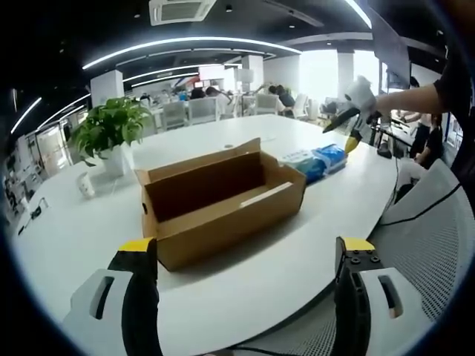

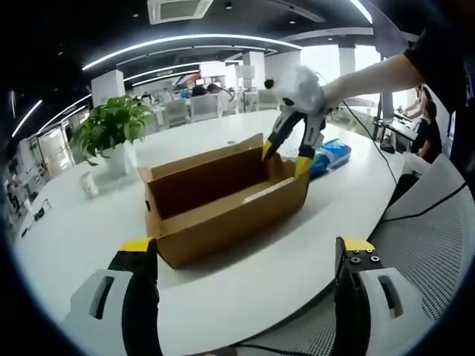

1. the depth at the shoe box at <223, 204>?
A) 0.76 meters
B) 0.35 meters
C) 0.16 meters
B
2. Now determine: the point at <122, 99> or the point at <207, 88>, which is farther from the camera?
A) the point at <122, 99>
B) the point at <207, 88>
B
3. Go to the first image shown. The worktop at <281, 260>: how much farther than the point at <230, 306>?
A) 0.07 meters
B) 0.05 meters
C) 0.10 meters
A
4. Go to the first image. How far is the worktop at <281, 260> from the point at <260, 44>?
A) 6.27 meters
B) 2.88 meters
A
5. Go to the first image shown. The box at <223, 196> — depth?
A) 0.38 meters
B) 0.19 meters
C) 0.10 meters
A
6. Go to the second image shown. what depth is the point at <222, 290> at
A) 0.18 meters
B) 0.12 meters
A
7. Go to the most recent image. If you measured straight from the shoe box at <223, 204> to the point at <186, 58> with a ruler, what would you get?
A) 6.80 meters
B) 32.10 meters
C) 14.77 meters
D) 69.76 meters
A
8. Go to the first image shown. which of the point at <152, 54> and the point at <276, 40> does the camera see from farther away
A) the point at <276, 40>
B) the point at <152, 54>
A
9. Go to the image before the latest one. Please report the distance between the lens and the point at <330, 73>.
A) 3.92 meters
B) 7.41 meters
A
